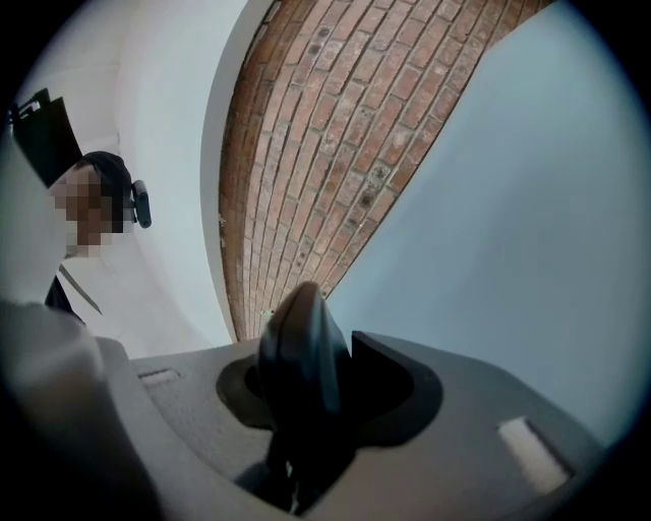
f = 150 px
Between the point at (366, 199) and the point at (399, 152), the one that lies farther from the camera is the point at (366, 199).
The point at (322, 253) is at a depth of 635 millimeters.
The photo places the point at (403, 184) at a depth of 408 millimeters.
